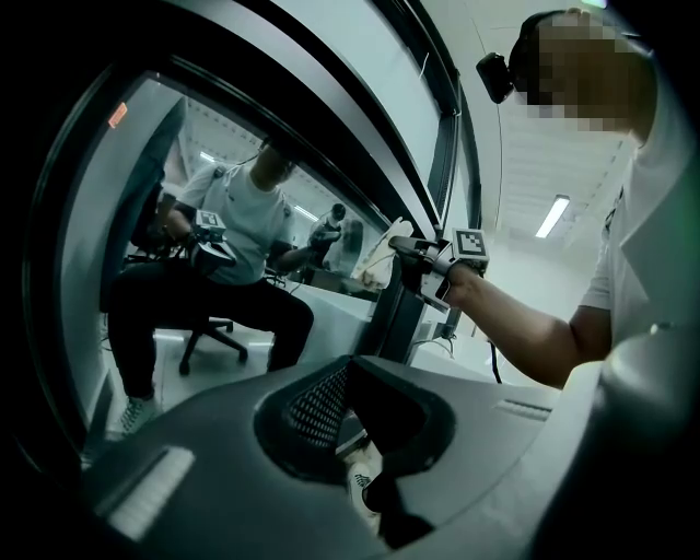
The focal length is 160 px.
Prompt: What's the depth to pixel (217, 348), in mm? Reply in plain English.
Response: Roughly 846 millimetres from the viewpoint.

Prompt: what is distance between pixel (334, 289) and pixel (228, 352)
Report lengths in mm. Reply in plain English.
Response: I get 1076 millimetres.

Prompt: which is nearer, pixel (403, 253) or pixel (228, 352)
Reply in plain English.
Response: Pixel (403, 253) sits closer.

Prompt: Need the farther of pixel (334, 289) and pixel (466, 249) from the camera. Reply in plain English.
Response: Pixel (334, 289) is the more distant one.

